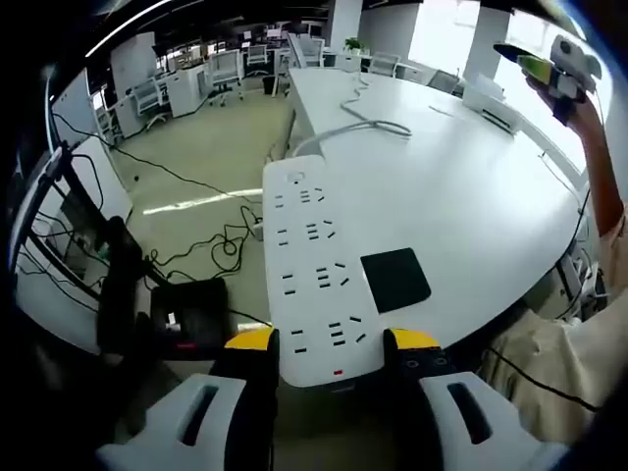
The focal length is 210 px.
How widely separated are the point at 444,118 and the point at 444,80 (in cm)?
263.0

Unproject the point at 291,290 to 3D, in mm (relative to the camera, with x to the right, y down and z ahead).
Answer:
(-25, 40, 142)

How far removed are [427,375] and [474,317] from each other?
13.0 centimetres

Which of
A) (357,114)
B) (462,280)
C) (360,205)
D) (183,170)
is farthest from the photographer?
(183,170)

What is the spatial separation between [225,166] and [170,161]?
74.9 centimetres

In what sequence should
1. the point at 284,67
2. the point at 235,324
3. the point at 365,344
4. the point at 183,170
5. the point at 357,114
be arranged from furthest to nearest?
the point at 284,67 > the point at 183,170 > the point at 235,324 > the point at 357,114 > the point at 365,344

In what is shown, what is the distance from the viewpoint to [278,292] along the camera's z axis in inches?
5.53

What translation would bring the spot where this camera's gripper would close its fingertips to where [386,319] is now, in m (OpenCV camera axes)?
(0.047, 0.014, 0.020)

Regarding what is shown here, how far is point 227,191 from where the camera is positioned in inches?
49.81

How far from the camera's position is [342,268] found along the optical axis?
15.3 cm

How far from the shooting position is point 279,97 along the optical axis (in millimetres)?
2617

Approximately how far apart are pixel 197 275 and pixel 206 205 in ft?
1.656

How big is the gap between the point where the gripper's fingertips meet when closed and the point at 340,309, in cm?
1.5

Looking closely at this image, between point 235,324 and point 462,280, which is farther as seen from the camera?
point 235,324

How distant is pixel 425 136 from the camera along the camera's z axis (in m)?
0.361

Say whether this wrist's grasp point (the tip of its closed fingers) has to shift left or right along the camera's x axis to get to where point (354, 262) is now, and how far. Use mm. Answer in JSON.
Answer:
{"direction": "right", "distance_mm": 23}

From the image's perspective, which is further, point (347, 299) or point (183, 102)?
point (183, 102)

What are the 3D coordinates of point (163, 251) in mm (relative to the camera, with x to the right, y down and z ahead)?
(-982, 98, 946)

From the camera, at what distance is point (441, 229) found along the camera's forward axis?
204 millimetres

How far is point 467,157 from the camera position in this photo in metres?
0.340

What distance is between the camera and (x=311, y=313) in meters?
0.132

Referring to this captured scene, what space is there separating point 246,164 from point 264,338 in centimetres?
162.4

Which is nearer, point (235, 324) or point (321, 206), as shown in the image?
point (321, 206)

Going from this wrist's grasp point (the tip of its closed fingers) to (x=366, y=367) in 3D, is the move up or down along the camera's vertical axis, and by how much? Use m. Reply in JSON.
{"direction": "down", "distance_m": 0.033}

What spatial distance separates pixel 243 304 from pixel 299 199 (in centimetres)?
81.9

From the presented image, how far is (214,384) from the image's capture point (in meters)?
0.052

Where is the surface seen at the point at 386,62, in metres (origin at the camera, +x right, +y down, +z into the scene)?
(0.919, -2.712, 2.288)
